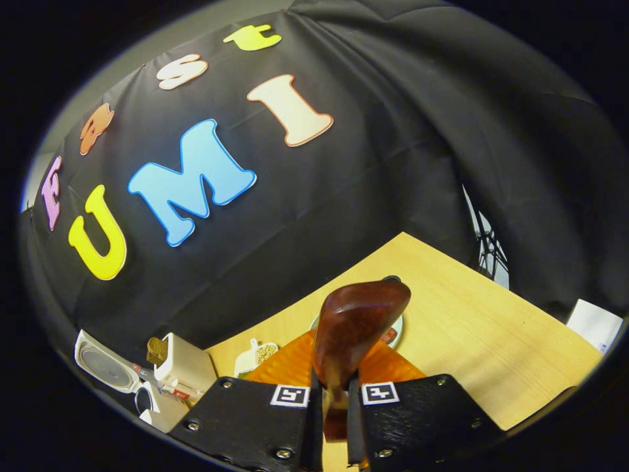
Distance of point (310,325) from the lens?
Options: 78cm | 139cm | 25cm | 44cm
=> 44cm
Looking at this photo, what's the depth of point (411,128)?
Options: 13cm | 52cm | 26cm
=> 52cm
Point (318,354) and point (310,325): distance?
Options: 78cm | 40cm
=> 40cm
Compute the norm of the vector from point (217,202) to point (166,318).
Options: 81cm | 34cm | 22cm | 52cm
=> 52cm
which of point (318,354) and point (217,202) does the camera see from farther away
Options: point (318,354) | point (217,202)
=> point (217,202)
